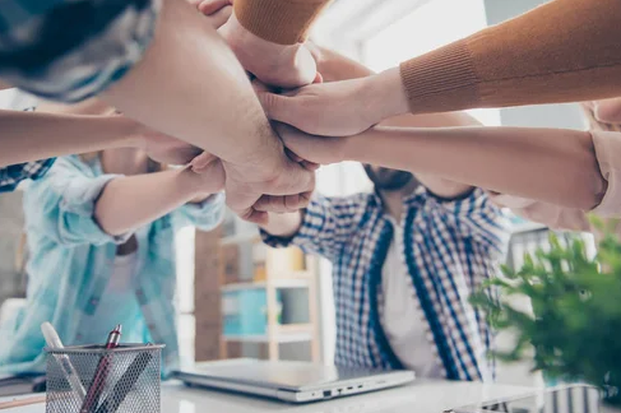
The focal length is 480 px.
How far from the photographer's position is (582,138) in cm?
67

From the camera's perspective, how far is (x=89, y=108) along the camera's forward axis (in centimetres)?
93

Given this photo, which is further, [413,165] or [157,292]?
[157,292]

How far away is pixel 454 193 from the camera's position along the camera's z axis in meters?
1.02

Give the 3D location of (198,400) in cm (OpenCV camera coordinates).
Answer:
(-18, 31, 76)

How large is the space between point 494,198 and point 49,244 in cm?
105

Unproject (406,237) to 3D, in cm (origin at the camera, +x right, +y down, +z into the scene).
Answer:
(22, 7, 113)

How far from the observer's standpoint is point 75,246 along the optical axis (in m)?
1.12

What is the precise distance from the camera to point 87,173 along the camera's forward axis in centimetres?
121

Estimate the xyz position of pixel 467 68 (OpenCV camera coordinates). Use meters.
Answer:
(0.18, -0.16, 0.56)

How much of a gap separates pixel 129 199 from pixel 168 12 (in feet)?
2.16

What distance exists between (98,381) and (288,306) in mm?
2730

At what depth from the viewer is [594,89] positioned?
0.53m

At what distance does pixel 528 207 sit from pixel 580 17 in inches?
14.0

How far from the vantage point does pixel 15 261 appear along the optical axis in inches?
219

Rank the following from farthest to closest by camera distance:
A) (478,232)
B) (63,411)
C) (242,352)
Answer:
(242,352)
(478,232)
(63,411)

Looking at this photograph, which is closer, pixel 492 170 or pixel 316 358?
pixel 492 170

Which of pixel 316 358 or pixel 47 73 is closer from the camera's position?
pixel 47 73

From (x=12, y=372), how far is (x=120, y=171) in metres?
0.54

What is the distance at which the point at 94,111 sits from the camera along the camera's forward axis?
0.94 meters

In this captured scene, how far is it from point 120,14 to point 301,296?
9.43ft

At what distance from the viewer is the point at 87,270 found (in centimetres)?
114

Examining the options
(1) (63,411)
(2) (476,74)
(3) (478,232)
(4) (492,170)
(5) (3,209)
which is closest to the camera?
(1) (63,411)
